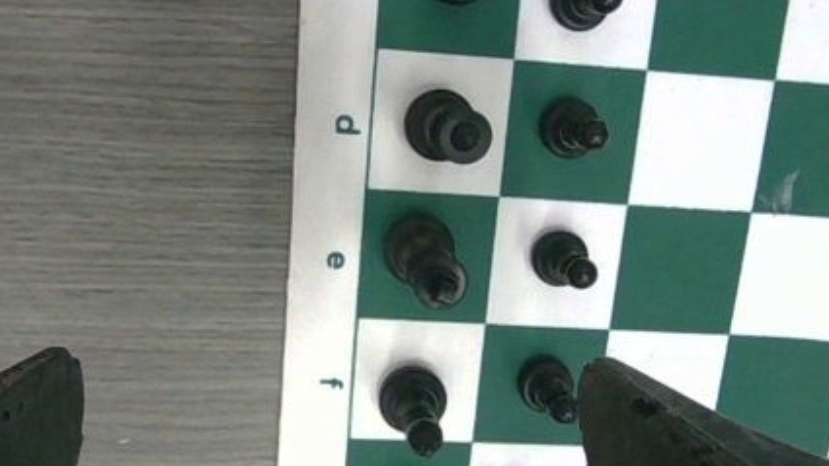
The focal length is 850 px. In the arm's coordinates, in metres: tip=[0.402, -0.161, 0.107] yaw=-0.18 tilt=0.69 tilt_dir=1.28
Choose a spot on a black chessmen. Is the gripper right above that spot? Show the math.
Black chessmen: pixel (447, 129)
Spot straight below the gripper: (303, 274)
Error right in the image ≈ 0.031 m
Error up in the image ≈ 0.040 m
Image right, in the arm's axes = (cos(yaw), sin(yaw)) = (cos(-0.18), sin(-0.18)) = (0.984, -0.179)
Image up, in the arm's axes = (-sin(yaw), cos(yaw)) = (0.179, 0.984)
Move = error right · image right + error up · image up = 0.031 · (0.984, -0.179) + 0.040 · (0.179, 0.984) = (0.038, 0.034) m
Target = tip + move = (0.402, -0.161) + (0.038, 0.034) = (0.440, -0.127) m
Distance to move = √(0.038² + 0.034²) = 0.051 m
Lined up (within 0.02 m)? 0.051 ≥ 0.02, so no
